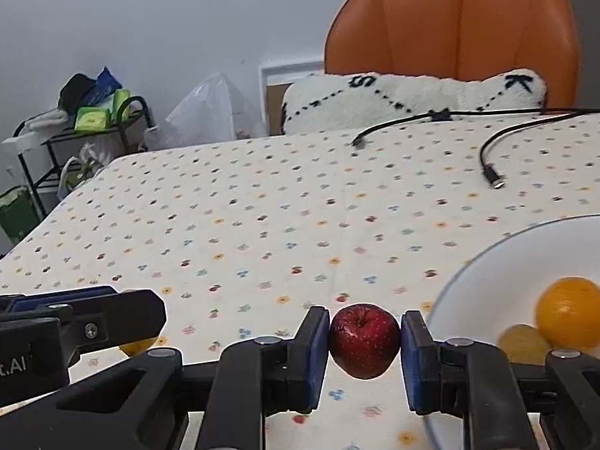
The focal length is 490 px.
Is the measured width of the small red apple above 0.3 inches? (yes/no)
Yes
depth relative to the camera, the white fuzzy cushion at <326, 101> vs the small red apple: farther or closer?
farther
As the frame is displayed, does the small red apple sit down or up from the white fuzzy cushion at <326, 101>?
down
